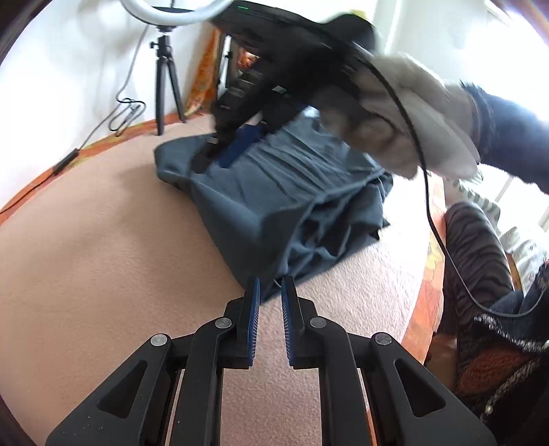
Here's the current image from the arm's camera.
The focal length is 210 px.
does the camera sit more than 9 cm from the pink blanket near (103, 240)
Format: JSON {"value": true}
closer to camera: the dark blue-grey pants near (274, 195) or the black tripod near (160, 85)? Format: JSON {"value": "dark blue-grey pants"}
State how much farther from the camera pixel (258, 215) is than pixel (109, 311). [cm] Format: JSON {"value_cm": 8}
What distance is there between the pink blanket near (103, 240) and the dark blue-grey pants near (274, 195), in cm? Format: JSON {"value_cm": 20}
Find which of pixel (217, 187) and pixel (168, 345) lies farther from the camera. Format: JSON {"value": "pixel (217, 187)"}
